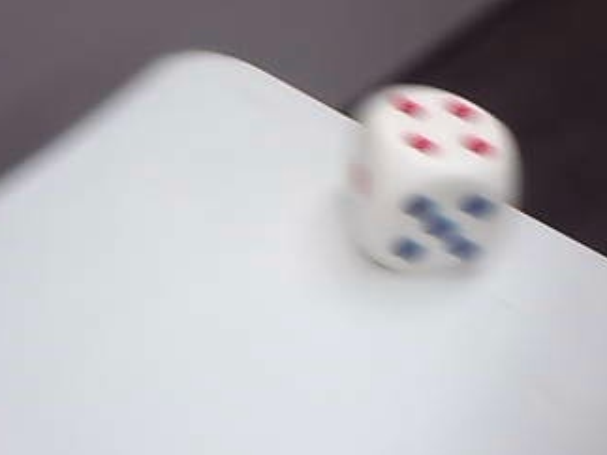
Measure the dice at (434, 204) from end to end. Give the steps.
True size ~ 10.9 cm
Edge pixels: (434, 89), (434, 269)
Apparent size = 269 - 89 = 180 px
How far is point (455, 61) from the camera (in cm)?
194.6
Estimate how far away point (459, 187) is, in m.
0.467
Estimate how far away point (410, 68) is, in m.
1.753
